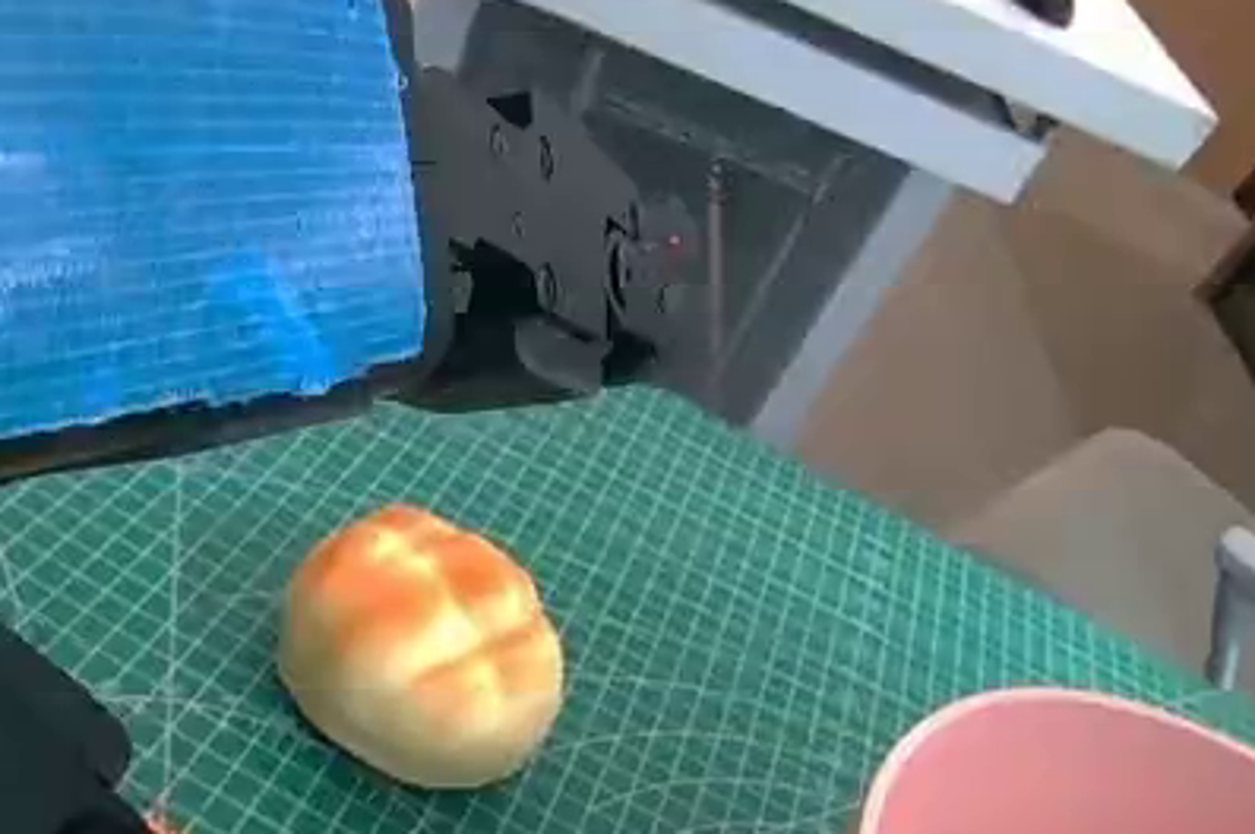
Prompt: If the robot shifts sideways to the camera's right, does it go toward or away from the round bun? Return JSON.
Response: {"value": "away from"}

Prompt: Would a gripper starting at the right edge of the image have more or less risk of hitting the round bun than one at the left edge? Return JSON.
Response: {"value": "less"}

